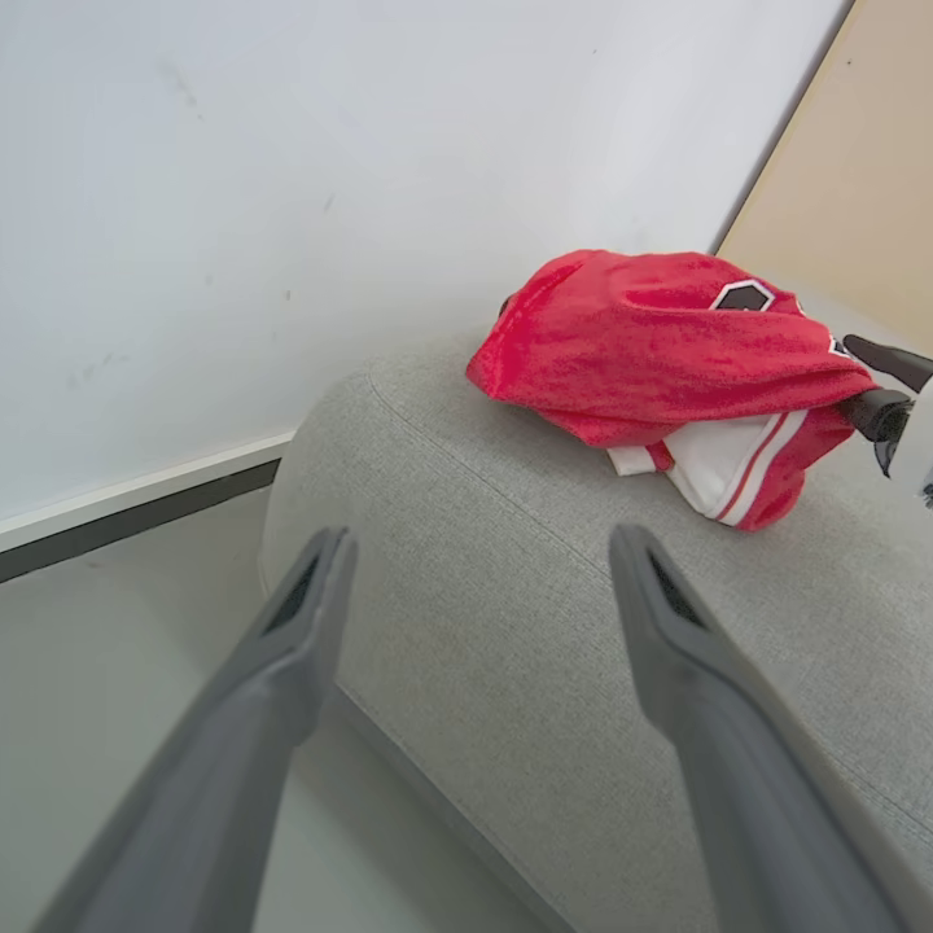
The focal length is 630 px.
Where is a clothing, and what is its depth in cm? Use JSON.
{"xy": [658, 351], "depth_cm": 34.6}
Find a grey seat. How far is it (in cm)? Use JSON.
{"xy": [877, 600], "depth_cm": 37.8}
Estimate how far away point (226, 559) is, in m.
0.706
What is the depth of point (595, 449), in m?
0.423
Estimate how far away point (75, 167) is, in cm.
43.1
